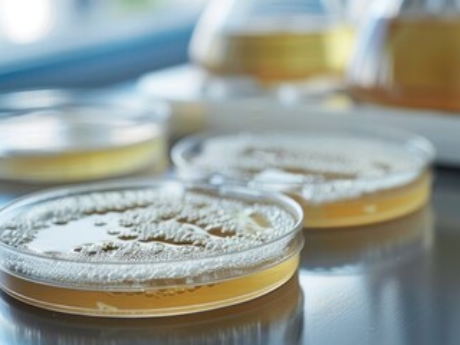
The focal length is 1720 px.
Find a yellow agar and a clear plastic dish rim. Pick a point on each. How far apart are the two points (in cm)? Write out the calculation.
Yellow agar: at (148, 295), depth: about 46.9 cm
Clear plastic dish rim: at (144, 184), depth: about 56.2 cm
Offset across the image: about 3.2 cm
Depth offset = 56.2 - 46.9 = 9.3 cm
Distance = sqrt(offset across the image^2 + depth offset^2) = sqrt(3.2^2 + 9.3^2) = 9.8 cm
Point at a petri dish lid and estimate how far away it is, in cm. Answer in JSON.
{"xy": [143, 235], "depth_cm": 51.2}
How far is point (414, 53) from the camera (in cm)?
65.3
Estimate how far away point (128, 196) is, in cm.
55.8
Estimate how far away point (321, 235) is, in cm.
56.2
